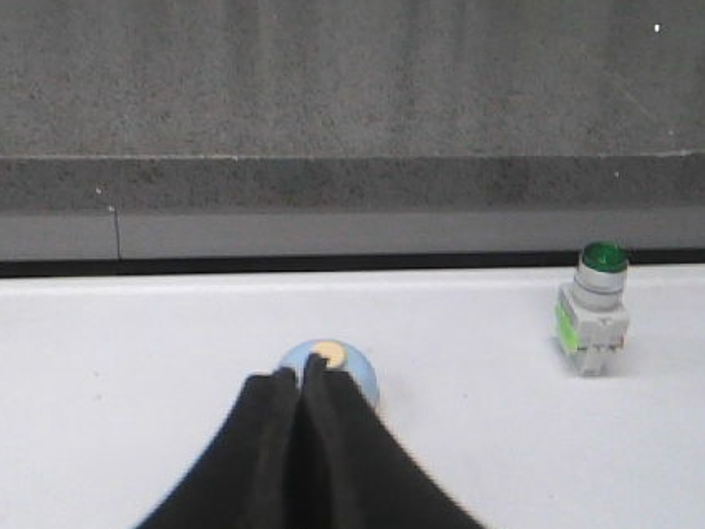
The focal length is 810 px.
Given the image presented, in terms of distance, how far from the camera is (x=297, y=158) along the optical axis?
0.51m

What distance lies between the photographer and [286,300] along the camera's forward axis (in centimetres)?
54.6

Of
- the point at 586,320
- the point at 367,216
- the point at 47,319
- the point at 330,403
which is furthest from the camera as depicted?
the point at 367,216

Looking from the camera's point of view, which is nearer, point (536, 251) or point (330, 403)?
point (330, 403)

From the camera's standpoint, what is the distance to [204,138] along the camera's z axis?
0.53m

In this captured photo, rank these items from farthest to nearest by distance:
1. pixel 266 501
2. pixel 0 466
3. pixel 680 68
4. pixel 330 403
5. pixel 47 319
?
1. pixel 680 68
2. pixel 47 319
3. pixel 0 466
4. pixel 330 403
5. pixel 266 501

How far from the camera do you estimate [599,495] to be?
0.43 metres

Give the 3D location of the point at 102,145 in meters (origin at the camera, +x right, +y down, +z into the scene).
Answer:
(-0.159, -0.076, 0.506)

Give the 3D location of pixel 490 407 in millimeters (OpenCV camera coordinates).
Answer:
(79, 82, 479)

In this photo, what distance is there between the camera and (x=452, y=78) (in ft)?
2.08

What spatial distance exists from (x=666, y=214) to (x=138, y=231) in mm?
365

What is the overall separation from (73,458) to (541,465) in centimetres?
24.7

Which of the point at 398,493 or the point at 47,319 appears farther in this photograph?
the point at 47,319

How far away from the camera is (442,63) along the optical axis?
26.03 inches

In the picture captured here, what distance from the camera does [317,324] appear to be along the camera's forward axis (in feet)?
1.74

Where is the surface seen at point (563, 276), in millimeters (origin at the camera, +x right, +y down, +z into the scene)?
(149, 8, 593)

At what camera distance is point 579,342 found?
0.49m

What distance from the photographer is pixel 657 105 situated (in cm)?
61.3

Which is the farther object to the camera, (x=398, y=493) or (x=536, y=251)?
(x=536, y=251)

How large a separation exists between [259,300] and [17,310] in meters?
0.16

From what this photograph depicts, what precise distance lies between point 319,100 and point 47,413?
28.6 cm

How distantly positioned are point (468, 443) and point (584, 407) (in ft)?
0.25

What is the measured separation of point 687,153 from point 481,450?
9.75 inches
